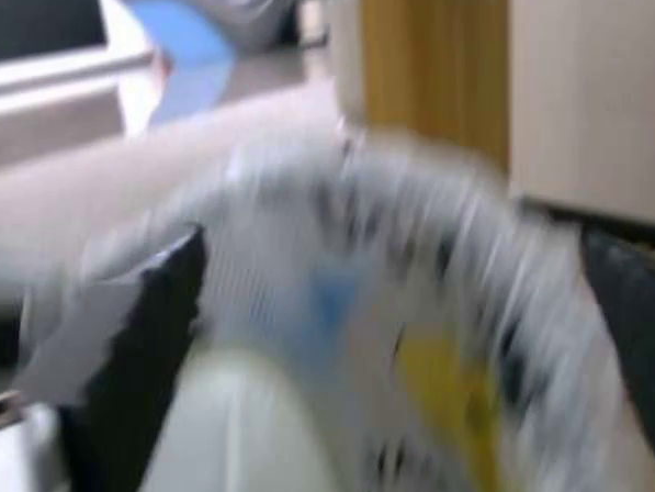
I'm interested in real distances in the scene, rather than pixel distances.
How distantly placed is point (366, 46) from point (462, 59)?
21.7 cm

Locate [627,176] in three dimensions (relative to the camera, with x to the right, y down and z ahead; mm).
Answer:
(675, -118, 1166)

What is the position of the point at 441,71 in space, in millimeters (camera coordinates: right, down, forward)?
(185, -211, 860)

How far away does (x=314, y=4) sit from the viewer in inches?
183.23

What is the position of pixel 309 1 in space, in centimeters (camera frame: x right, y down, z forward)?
(-14.7, -157.8, 464.7)

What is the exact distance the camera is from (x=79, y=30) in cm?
444.2

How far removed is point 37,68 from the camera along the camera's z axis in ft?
14.024

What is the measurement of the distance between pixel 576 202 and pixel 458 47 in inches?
22.83

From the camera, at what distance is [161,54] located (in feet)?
15.379

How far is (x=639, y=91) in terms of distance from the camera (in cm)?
111.4

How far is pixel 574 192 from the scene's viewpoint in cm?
127.0

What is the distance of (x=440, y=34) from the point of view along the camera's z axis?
33.23 inches

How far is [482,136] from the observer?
961 mm

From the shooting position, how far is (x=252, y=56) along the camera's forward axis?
467.3cm
